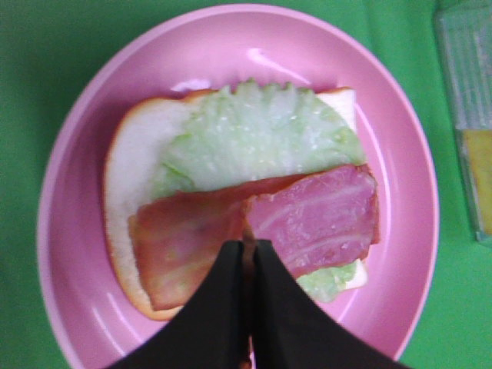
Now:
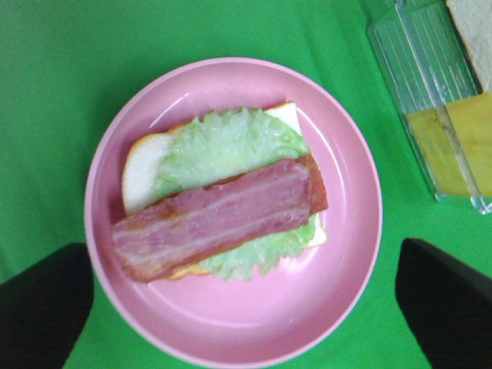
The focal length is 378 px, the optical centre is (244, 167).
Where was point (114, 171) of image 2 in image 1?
[93, 147]
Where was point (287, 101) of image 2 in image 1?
[340, 86]
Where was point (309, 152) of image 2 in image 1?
[364, 161]
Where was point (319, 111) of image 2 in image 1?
[378, 107]
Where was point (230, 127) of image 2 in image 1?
[270, 108]
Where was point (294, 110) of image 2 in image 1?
[351, 100]
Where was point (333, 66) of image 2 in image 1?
[392, 54]
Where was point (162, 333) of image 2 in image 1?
out of view
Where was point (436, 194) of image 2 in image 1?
[478, 232]
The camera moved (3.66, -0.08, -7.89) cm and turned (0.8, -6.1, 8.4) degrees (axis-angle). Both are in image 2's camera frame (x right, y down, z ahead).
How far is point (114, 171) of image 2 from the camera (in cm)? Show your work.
In image 1: (93, 147)
Lens distortion: small
Corrected for the turn = (93, 147) rotated by (-0.8, 6.1, -8.4) degrees = (137, 171)
Parallax in x = 137 - 114 = 23 px
Pixels from centre = 137 - 244 = -107 px
Depth = (focal length * move right - pixels from centre * move ahead) / parallax = (378 * 3.66 - (-107) * (-7.89)) / 23 = (1383.48 - 844.23) / 23 = 539.25 / 23 = 23.4 cm
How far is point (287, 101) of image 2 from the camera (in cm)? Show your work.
In image 1: (340, 86)
Lens distortion: small
Corrected for the turn = (340, 86) rotated by (-0.8, 6.1, -8.4) degrees = (371, 72)
Parallax in x = 371 - 287 = 84 px
Pixels from centre = 371 - 244 = 127 px
Depth = (focal length * move right - pixels from centre * move ahead) / parallax = (378 * 3.66 - 127 * (-7.89)) / 84 = (1383.48 - (-1002.03)) / 84 = 2385.51 / 84 = 28.4 cm
